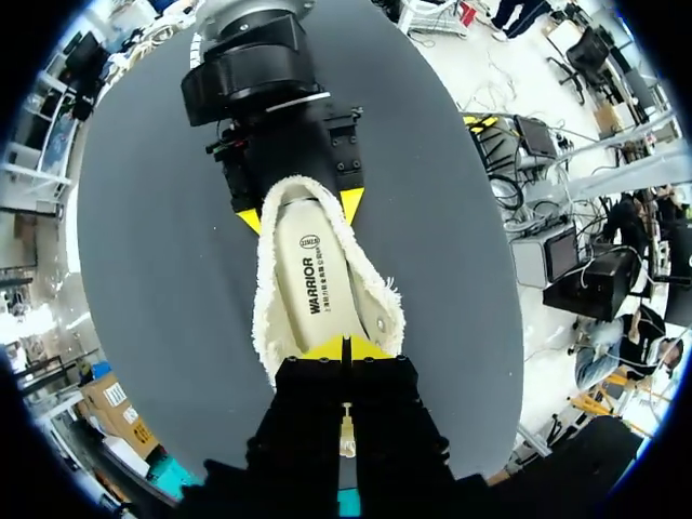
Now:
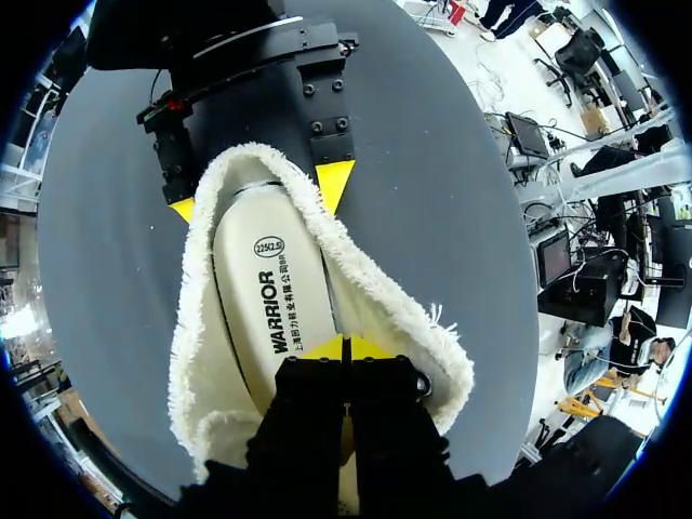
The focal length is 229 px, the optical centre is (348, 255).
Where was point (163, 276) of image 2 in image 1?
[229, 264]
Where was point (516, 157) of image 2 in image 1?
[524, 158]
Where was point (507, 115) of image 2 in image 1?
[515, 117]
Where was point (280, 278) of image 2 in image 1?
[317, 262]
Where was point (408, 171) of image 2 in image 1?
[405, 190]
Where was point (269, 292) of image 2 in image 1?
[309, 271]
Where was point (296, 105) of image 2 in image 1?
[326, 142]
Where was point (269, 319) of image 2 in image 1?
[308, 289]
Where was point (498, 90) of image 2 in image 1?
[510, 90]
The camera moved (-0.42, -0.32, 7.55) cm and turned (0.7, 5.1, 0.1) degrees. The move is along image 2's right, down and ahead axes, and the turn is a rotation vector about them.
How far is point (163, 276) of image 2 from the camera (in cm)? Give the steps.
Same point in image 1: (229, 264)
Lens distortion: too large to triangulate
Depth by eye ≈ 13.1 cm
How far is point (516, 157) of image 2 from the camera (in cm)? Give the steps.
Same point in image 1: (524, 158)
Lens distortion: too large to triangulate
Depth by eye ≈ 66.6 cm
